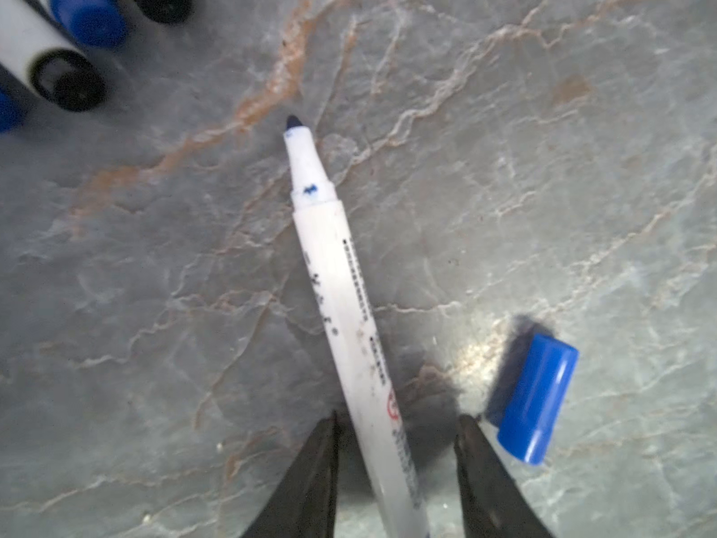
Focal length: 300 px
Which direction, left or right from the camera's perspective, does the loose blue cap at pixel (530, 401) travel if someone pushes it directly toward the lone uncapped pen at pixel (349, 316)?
left
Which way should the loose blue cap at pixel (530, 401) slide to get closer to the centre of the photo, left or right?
left
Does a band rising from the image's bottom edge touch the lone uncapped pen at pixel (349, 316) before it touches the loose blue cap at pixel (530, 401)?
no
